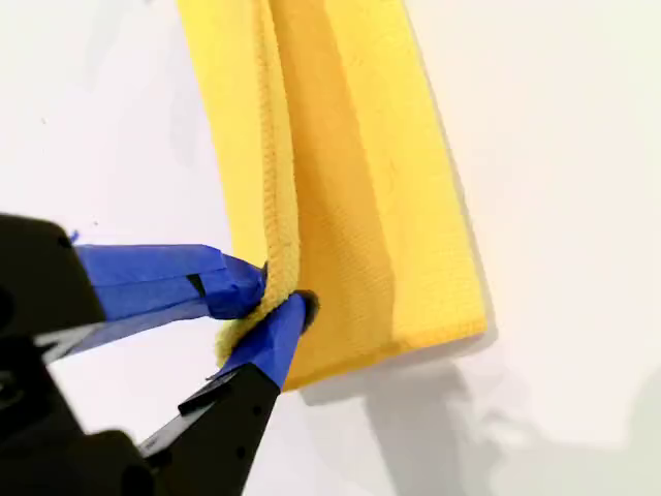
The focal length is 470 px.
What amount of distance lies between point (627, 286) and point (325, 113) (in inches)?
5.27

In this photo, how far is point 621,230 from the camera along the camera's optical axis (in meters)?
0.157

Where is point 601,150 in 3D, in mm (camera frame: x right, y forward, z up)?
(91, 160, 33)

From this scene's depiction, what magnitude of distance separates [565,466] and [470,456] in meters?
0.036

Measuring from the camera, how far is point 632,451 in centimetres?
15.9

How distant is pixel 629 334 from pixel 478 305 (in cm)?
5.0

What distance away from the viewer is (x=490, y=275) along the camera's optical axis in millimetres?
186

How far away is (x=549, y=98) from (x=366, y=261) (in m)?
0.089

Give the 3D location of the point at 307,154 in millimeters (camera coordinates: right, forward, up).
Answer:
(-12, 205, 41)

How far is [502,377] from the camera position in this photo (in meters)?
0.184

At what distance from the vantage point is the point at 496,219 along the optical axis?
0.184 metres

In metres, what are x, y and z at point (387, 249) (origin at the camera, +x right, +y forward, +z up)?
(0.021, 0.178, -0.001)

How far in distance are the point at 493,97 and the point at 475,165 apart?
2.6 cm

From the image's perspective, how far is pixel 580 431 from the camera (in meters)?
0.167

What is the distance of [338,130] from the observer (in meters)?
0.202

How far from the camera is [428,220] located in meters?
0.181

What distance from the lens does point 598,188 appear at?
0.528ft

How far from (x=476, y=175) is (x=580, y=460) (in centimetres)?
11.2
